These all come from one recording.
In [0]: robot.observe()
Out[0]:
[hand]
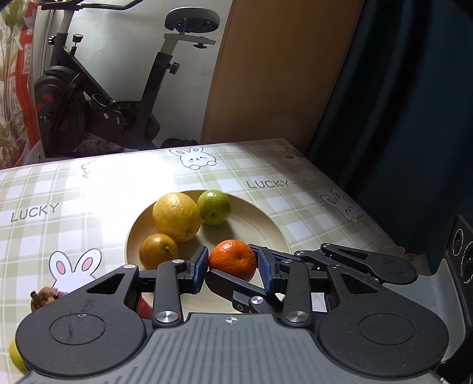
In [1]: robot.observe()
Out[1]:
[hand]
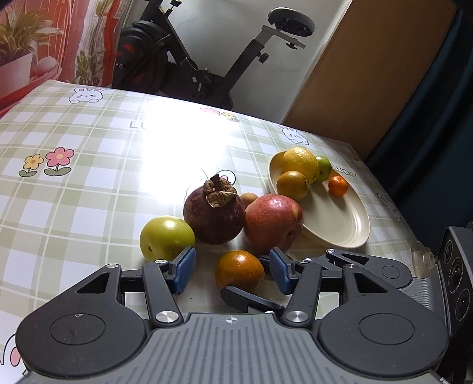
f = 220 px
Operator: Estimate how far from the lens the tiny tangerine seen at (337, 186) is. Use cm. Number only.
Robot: 34.9
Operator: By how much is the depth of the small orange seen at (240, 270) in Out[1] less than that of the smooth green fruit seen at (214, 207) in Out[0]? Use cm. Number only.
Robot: 10.7
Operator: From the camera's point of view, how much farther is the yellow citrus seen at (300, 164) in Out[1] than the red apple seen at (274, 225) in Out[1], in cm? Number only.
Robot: 10.3
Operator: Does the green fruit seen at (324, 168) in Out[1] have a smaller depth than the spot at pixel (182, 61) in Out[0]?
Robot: Yes
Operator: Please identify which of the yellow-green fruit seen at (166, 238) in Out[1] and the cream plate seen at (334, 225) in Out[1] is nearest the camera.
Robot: yellow-green fruit
